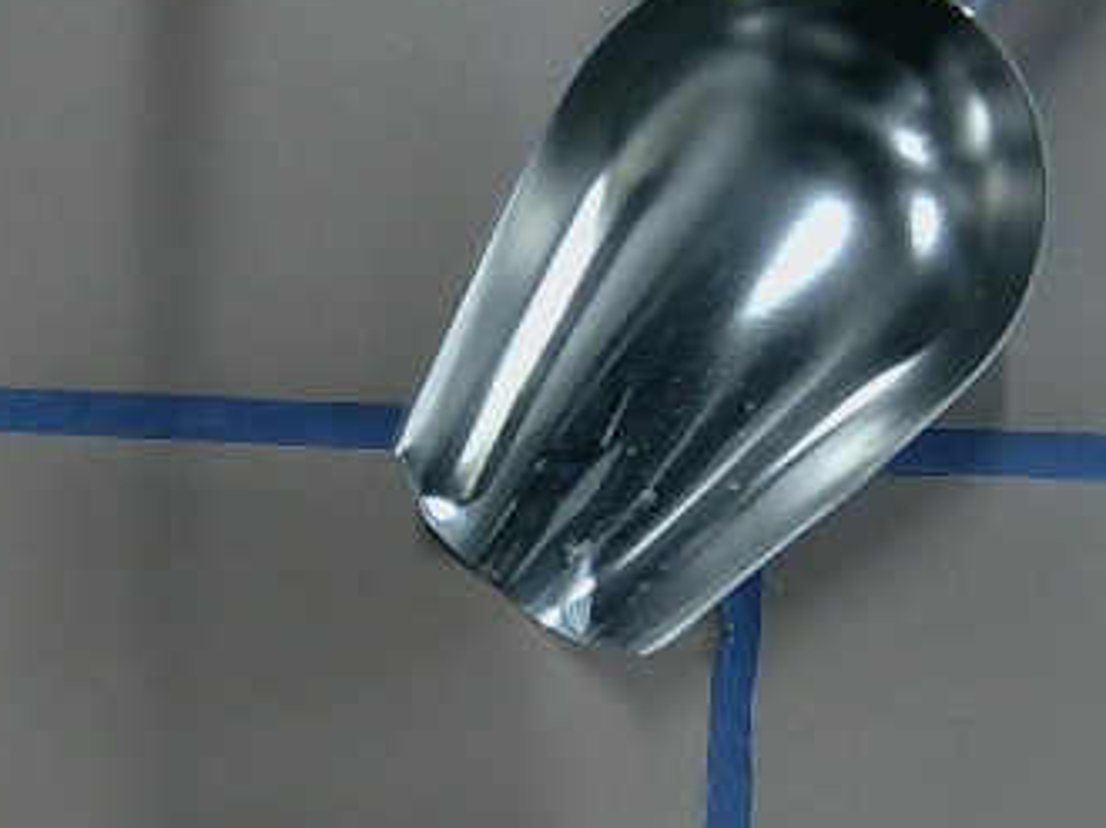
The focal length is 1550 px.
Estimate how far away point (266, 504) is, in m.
0.343
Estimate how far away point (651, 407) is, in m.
0.317
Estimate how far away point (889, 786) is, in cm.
33.5
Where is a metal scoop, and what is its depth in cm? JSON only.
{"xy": [722, 400], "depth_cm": 31.5}
